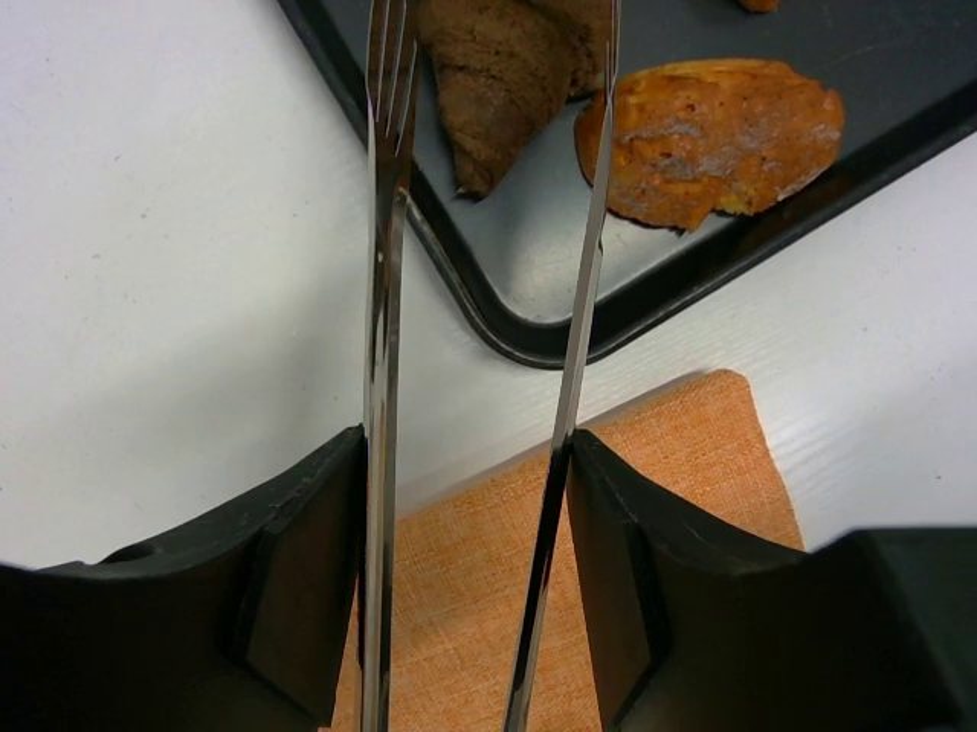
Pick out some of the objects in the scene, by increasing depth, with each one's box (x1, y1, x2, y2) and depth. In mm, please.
- brown croissant: [418, 0, 609, 197]; 199 mm
- orange cloth: [333, 371, 801, 732]; 222 mm
- black baking tray: [279, 0, 977, 369]; 248 mm

